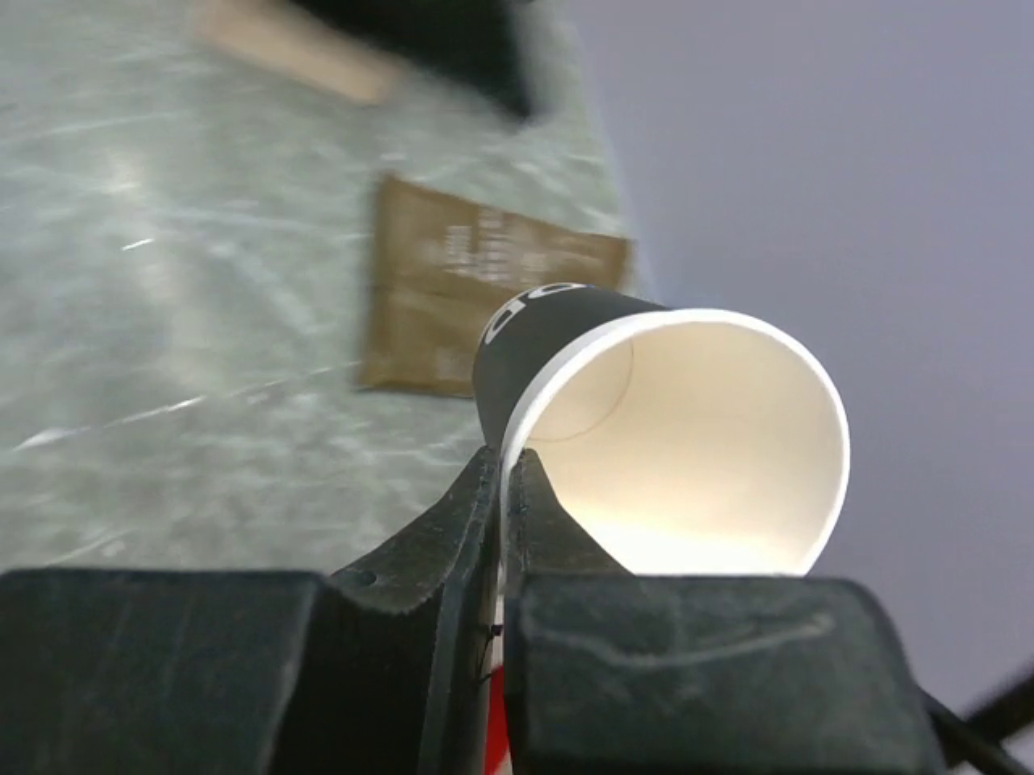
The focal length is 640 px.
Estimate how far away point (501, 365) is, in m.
0.17
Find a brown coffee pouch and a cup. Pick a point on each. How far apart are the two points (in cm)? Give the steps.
Brown coffee pouch: pixel (454, 257), depth ≈ 58.4 cm
Cup: pixel (687, 428), depth ≈ 19.2 cm
Difference across the image ≈ 17.4 cm
Depth difference = 58.4 - 19.2 = 39.2 cm
Distance = sqrt(difference across the image^2 + depth difference^2) = sqrt(17.4^2 + 39.2^2) = 42.9 cm
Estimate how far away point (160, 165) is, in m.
0.48
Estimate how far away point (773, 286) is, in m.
0.64
